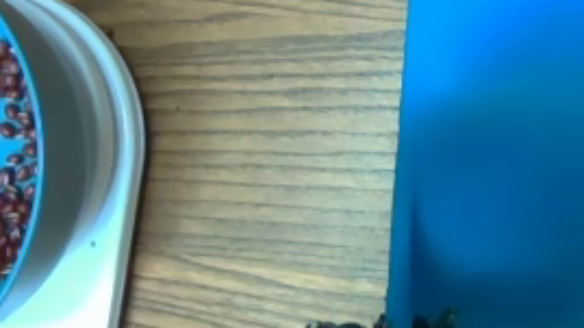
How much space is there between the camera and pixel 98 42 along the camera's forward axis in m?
0.339

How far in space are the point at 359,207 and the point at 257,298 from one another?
0.212 feet

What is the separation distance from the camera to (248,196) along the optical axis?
1.128 ft

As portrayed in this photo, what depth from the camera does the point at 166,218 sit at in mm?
355

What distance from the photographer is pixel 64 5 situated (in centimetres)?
34.4

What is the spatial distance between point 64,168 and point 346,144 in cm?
12.3

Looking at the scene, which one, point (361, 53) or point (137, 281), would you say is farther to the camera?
point (137, 281)

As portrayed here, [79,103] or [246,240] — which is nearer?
[79,103]

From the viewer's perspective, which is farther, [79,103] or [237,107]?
[237,107]

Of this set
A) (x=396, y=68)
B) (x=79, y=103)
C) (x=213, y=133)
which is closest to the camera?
(x=79, y=103)

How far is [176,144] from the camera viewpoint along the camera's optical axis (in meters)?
0.353

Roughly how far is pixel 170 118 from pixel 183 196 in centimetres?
3.8

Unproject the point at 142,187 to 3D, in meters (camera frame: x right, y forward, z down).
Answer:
(-0.070, 0.357, 0.011)

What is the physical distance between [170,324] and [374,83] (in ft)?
0.491

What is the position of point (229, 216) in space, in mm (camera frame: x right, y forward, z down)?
(-28, 346, 24)

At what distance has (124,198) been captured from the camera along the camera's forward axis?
33.6 centimetres

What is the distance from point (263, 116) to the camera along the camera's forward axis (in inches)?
13.45

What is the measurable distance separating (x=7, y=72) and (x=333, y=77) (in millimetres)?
141

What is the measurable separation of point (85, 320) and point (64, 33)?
12.8 cm

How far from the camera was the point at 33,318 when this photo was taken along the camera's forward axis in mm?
347

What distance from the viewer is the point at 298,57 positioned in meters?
0.337

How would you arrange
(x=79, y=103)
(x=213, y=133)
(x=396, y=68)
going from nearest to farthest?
(x=79, y=103) → (x=396, y=68) → (x=213, y=133)

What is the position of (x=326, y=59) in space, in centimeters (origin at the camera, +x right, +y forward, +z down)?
(1.7, 33.3, -5.0)
